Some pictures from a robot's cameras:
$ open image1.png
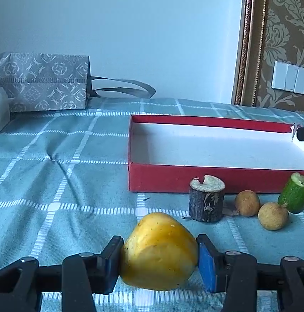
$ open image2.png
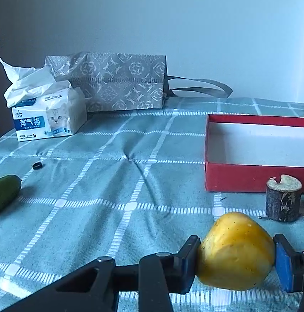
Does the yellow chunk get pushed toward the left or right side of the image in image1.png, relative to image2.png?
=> left
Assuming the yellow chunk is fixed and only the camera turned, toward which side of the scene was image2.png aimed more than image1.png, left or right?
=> left
